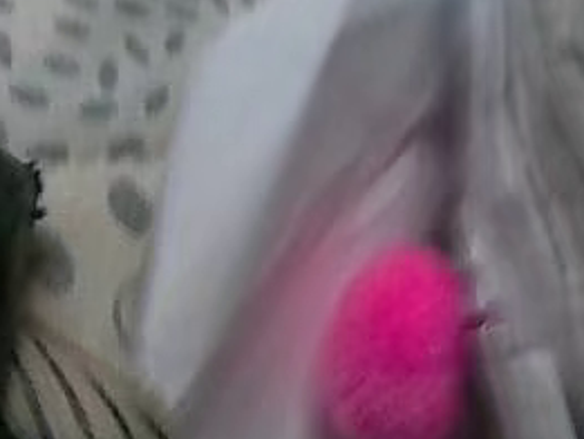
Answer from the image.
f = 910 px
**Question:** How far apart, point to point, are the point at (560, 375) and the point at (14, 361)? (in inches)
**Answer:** 2.1

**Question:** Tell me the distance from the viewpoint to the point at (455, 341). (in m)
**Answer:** 0.088

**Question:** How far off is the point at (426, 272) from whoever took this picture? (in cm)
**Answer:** 9.5

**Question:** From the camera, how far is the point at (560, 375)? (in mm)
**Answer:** 84

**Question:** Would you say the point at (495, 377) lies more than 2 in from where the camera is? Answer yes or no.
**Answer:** yes

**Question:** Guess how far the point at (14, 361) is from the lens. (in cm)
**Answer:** 9.3

